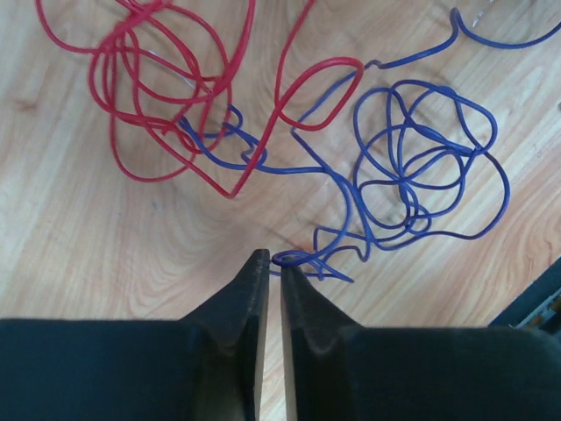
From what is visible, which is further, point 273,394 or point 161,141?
point 273,394

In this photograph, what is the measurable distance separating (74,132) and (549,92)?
0.692 ft

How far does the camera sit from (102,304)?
0.657ft

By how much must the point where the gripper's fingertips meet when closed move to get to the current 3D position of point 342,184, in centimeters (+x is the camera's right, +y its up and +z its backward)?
(3.2, 3.2, -3.1)

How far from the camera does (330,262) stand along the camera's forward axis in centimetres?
19.6

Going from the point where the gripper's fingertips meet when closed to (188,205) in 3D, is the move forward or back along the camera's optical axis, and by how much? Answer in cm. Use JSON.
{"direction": "forward", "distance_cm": 3.2}

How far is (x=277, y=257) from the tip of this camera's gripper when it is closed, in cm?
4.4

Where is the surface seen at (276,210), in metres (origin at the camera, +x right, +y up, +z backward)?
(-0.002, 0.000, -0.184)

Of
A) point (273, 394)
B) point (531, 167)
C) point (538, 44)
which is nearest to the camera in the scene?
point (538, 44)

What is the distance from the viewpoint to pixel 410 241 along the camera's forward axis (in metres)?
0.19

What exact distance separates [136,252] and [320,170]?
0.10m

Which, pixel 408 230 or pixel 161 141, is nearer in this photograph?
pixel 161 141

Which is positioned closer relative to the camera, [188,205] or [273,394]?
[188,205]

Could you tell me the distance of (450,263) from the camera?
0.20 m

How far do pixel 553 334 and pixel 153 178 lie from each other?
9.42 inches

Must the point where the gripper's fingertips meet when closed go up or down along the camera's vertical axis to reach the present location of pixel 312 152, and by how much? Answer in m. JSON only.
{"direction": "up", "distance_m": 0.047}

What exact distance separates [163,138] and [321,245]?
91 mm

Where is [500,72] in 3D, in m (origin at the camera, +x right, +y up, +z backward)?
(0.095, 0.060, -0.163)

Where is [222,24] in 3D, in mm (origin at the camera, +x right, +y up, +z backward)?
(-24, 75, -153)

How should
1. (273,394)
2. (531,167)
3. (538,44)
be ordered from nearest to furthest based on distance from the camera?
(538,44) → (531,167) → (273,394)

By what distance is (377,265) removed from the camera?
197 mm

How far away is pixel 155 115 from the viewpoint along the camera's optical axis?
0.17m

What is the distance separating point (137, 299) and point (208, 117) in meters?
0.10

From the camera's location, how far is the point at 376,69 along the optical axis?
0.529 ft

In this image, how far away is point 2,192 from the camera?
0.574 feet

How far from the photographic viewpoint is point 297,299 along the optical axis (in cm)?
9.5

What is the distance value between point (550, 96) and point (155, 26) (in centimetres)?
17.2
